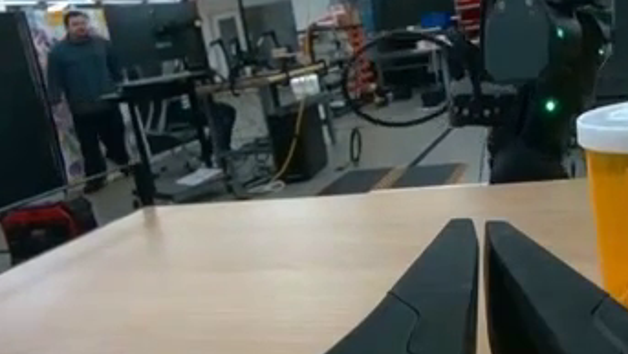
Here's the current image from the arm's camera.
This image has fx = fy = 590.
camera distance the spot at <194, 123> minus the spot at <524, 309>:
397 cm
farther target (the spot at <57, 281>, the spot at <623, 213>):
the spot at <57, 281>
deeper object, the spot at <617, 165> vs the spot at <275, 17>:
the spot at <275, 17>
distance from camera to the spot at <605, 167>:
16 cm
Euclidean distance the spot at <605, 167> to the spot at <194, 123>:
399 cm
